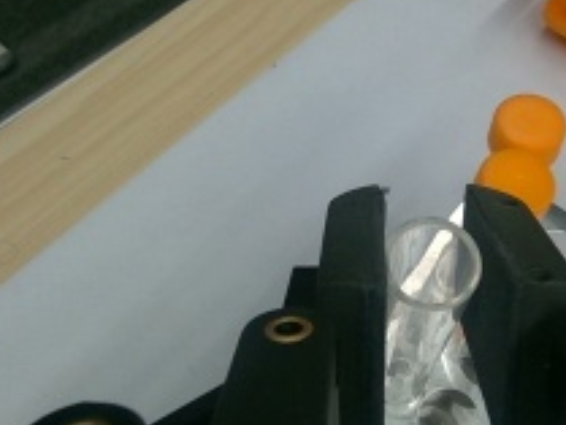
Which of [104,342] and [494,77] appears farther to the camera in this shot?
[494,77]

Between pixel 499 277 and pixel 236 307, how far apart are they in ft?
0.656

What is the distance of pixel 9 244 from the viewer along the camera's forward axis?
0.321 metres

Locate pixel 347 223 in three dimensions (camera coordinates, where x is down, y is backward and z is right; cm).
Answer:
(0.2, -9.4, 1.1)

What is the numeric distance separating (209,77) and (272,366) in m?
0.320

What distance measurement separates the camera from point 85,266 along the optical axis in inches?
11.30

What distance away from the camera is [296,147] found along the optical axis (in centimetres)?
31.1

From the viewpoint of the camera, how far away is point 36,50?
129.4cm

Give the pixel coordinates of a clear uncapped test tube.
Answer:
(429, 293)

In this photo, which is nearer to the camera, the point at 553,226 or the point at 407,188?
the point at 553,226

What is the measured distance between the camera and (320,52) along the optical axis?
34.3 cm

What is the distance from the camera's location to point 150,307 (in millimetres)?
275

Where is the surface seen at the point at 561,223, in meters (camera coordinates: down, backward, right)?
(0.004, -0.197, 0.099)

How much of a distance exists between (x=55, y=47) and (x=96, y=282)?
1145 mm

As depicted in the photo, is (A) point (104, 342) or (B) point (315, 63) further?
(B) point (315, 63)

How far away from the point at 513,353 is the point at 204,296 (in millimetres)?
211

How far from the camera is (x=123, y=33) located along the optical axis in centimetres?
130.4

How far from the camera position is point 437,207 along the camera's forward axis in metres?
0.287
